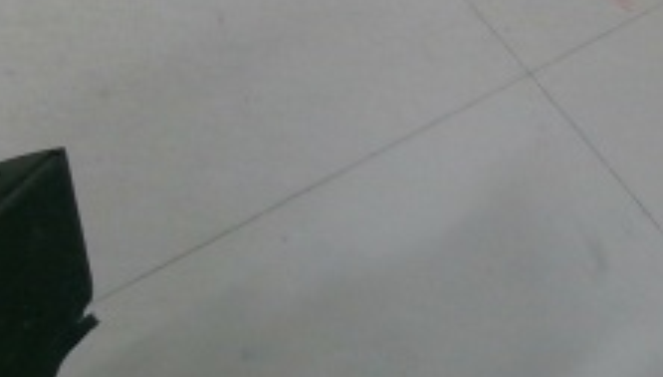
proximity winner the point at column 470, row 109 vs the point at column 135, row 234: point at column 135, row 234
the point at column 416, row 139 depth (from camera) (mm): 155
the point at column 288, row 166 observed depth (mm): 147
est. distance the point at column 37, row 133 to the point at column 470, row 109 (mm): 99
